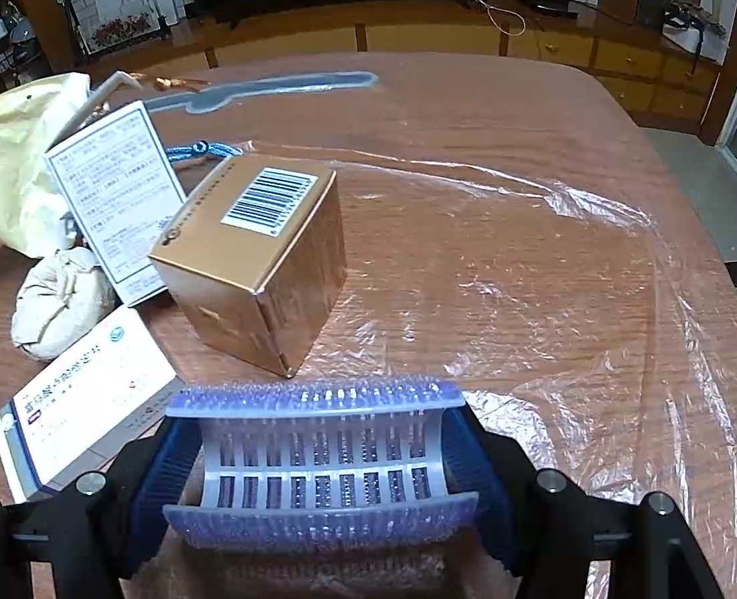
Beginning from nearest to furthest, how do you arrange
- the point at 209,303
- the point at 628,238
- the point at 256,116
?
the point at 209,303, the point at 628,238, the point at 256,116

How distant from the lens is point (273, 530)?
0.08 meters

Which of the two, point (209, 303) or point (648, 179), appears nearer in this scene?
point (209, 303)

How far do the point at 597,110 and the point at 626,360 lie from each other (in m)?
0.23

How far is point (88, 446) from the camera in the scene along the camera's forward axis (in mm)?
123

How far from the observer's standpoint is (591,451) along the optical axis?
13.4 centimetres

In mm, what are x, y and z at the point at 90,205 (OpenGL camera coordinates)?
(-109, 38, -133)

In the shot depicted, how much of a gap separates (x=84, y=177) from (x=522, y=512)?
6.98 inches

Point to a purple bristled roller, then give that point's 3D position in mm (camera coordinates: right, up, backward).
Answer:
(318, 459), at (-12, -41, -99)

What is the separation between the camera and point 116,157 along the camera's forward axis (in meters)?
0.13

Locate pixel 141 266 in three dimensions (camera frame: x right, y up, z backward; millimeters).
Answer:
(-95, 14, -154)

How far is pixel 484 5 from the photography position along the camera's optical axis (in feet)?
4.37

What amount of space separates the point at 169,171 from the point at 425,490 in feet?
0.48

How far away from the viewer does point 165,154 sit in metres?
0.14

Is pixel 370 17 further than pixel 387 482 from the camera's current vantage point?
Yes

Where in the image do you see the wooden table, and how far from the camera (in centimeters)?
(476, 90), 28.5 centimeters

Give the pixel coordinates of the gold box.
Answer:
[255, 257]

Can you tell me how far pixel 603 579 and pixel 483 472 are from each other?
0.290 feet

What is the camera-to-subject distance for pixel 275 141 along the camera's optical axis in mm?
250

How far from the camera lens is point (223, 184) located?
0.14 m
